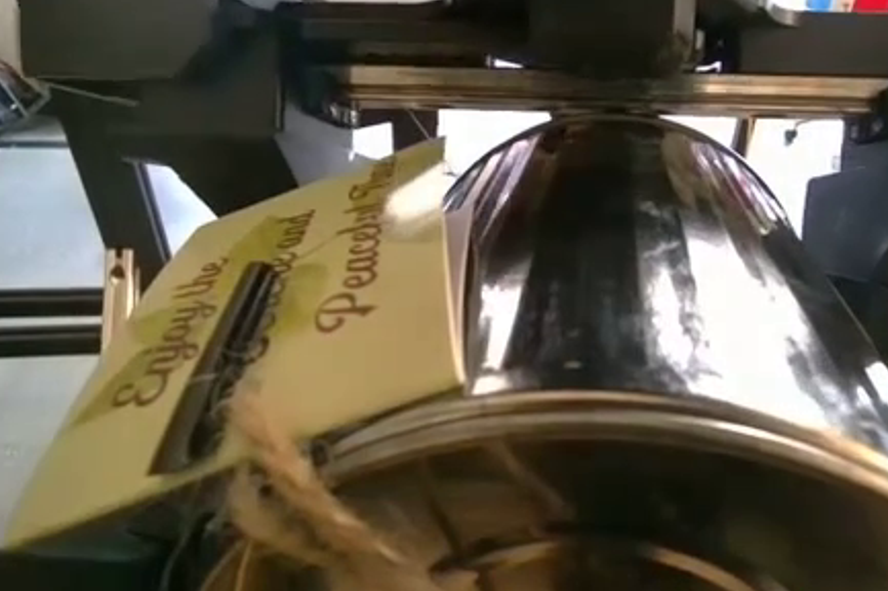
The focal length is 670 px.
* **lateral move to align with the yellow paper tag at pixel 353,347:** 3.0 centimeters to the left.
